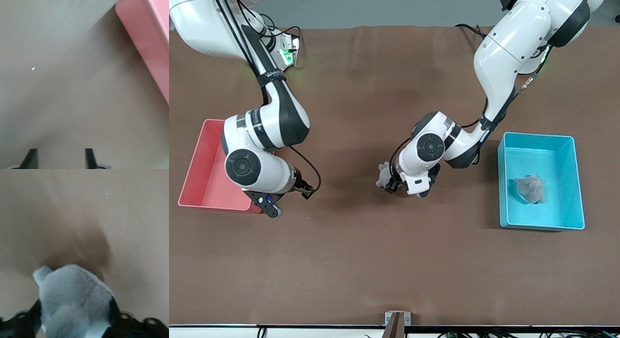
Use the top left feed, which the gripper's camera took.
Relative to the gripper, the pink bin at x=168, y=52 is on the right.
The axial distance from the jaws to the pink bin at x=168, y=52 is 5.5 cm.
